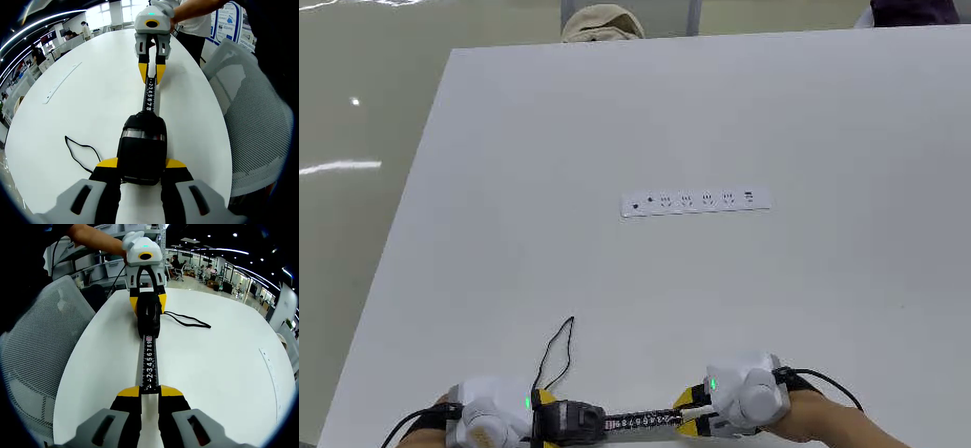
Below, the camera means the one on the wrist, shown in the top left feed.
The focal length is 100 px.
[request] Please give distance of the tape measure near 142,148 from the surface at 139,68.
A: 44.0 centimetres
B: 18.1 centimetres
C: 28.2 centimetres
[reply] B
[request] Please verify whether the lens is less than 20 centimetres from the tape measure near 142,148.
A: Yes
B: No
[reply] A
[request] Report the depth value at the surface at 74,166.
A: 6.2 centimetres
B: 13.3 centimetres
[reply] B
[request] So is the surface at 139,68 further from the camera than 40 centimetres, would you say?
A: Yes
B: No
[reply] B
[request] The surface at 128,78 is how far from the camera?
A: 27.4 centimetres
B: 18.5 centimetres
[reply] A
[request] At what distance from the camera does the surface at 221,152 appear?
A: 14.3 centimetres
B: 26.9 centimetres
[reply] A
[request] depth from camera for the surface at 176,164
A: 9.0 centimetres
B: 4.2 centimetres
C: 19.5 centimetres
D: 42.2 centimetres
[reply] A
